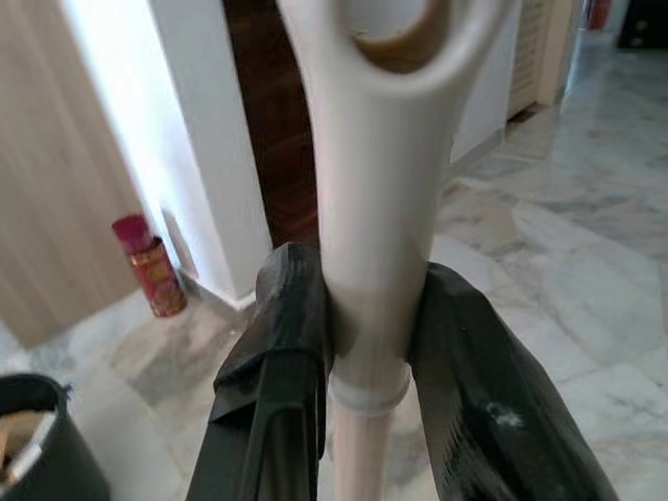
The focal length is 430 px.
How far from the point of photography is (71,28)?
3.293ft

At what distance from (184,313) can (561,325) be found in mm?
1038

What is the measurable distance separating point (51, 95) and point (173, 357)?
0.72 metres

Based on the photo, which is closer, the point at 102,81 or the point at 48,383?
the point at 48,383

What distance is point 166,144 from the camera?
955 mm

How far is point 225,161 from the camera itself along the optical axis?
954 millimetres

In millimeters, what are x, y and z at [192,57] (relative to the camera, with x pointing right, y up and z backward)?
(-280, 372, -835)

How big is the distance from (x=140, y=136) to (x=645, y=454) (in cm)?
127.5

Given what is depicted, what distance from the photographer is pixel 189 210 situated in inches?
41.24

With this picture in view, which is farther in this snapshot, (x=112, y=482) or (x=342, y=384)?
(x=112, y=482)

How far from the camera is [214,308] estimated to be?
124.6 cm

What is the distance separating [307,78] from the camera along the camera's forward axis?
0.06m

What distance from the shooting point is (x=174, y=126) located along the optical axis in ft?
2.92

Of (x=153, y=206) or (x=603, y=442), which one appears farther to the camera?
(x=153, y=206)

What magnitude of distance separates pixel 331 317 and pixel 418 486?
851 mm

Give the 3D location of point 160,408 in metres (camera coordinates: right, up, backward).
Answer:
(-0.409, -0.373, -0.994)

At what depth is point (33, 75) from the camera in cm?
101.0
